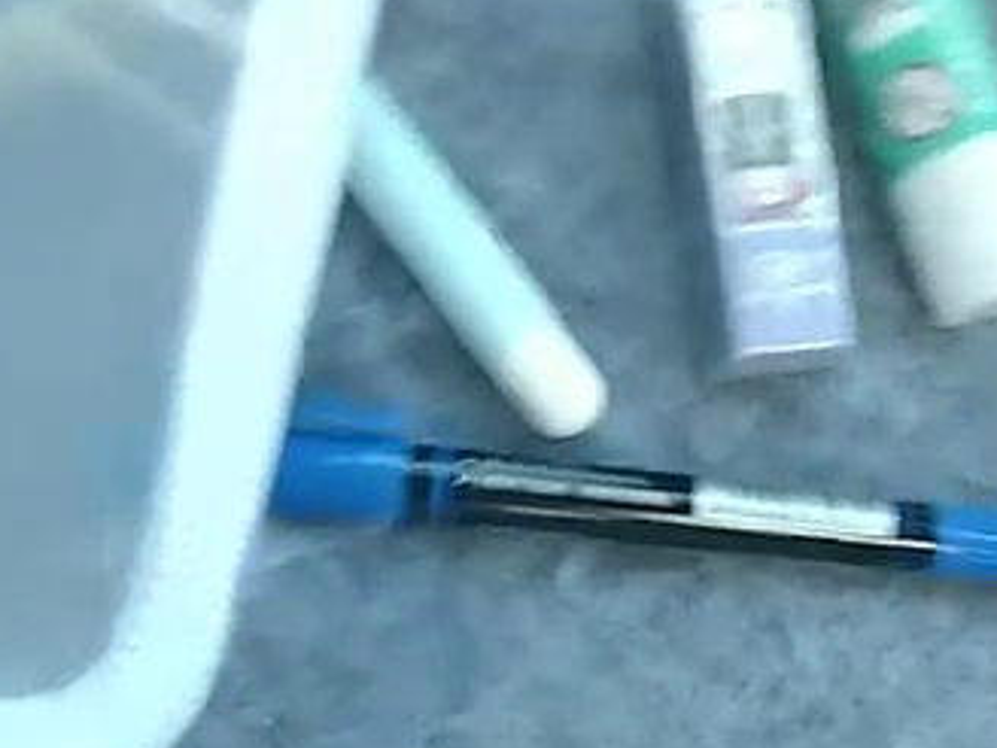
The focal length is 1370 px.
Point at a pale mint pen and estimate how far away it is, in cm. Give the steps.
Location: (466, 299)
Edges: (427, 292), (500, 237)
Size in the image = sqrt((500 - 427)**2 + (292 - 237)**2) = 91 px
True size ~ 1.3 cm
Distance = focal length * true size / size in the image = 1370 * 1.3 / 91 = 19.6 cm
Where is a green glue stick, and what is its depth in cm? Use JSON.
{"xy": [889, 50], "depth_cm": 18.9}
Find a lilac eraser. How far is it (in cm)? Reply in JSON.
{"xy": [758, 141], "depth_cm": 18.7}
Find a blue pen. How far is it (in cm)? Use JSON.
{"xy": [694, 500], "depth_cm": 19.2}
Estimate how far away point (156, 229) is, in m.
0.194
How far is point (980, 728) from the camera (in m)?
0.201
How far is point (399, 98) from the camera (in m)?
0.199
